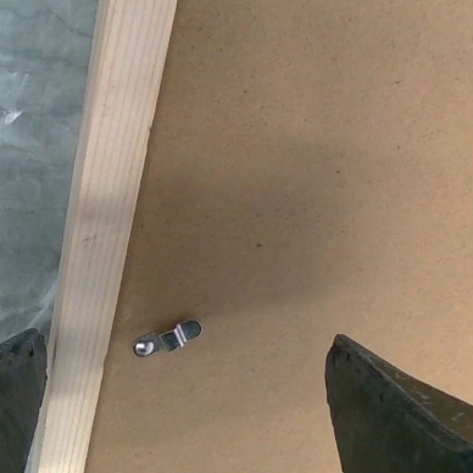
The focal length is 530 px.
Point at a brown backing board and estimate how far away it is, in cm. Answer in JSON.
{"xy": [433, 188], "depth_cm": 17.4}
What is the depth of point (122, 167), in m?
0.135
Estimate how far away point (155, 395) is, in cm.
17.9
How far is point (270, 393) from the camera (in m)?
0.194
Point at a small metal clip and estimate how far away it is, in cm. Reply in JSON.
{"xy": [152, 343], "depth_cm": 16.8}
